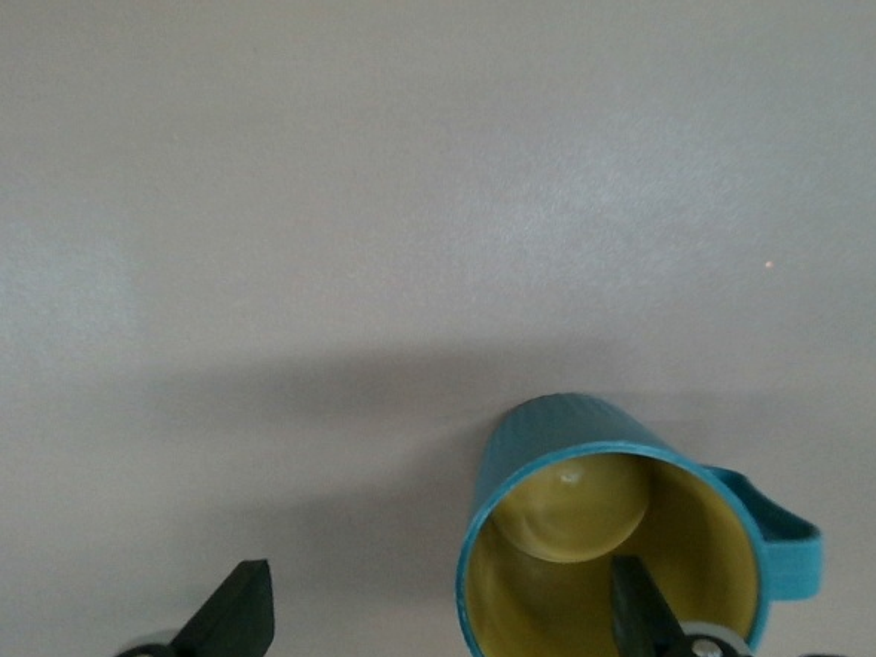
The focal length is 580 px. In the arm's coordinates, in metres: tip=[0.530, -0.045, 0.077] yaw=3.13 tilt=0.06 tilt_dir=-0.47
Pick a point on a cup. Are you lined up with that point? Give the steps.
Cup: at (580, 489)
Where the gripper would land: (462, 485)
Error right in the image ~ 0.049 m
Error up in the image ~ -0.002 m
Image right, in the arm's axes = (cos(yaw), sin(yaw)) = (cos(3.13), sin(3.13)) = (-1.000, 0.012)
Image up, in the arm's axes = (-sin(yaw), cos(yaw)) = (-0.012, -1.000)
Move = error right * image right + error up * image up = 0.049 * (-1.000, 0.012) + (-0.002) * (-0.012, -1.000) = (-0.049, 0.003) m
Goal = tip + move = (0.530, -0.045) + (-0.049, 0.003) = (0.481, -0.042) m
Distance to move = sqrt((-0.049)**2 + 0.003**2) = 0.049 m
Lined up (within 0.02 m)? 0.049 >= 0.02, so no
